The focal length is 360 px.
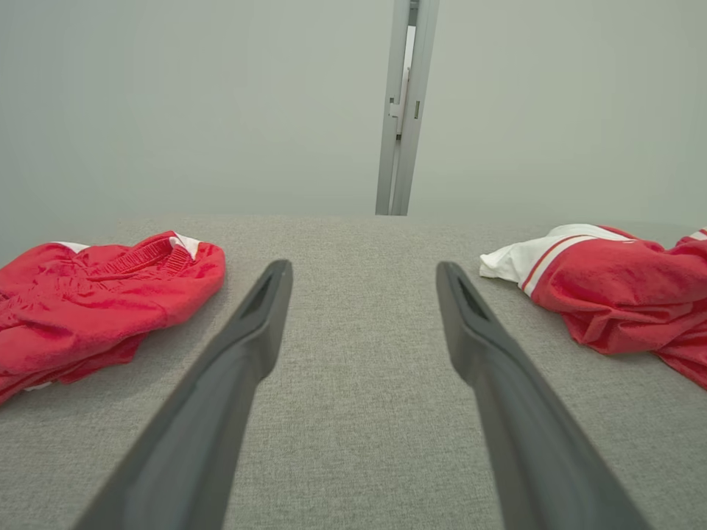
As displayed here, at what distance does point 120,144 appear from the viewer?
709 mm

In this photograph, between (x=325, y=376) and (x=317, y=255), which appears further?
(x=317, y=255)

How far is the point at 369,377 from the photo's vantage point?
10.16 inches

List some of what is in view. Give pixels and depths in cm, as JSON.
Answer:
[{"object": "crumpled red-and-white garment", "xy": [632, 294], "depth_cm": 26.7}]

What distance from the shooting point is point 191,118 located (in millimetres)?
702

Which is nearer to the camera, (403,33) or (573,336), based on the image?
(573,336)

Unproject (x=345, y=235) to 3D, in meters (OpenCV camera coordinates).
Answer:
(-0.010, -0.036, 0.445)

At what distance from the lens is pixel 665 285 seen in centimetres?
25.6

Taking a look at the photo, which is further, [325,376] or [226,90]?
[226,90]

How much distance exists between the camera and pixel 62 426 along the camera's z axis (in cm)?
21.4

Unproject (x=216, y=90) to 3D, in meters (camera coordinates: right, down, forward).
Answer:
(-0.264, -0.337, 0.682)

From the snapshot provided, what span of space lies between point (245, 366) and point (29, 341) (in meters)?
0.206

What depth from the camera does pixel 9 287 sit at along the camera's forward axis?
287 millimetres

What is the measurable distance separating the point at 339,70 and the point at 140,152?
0.435 metres

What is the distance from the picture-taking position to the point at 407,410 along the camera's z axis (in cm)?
23.9

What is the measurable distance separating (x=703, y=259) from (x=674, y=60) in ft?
2.638

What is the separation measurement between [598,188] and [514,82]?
1.180 ft

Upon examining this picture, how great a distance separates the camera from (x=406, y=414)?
0.237m
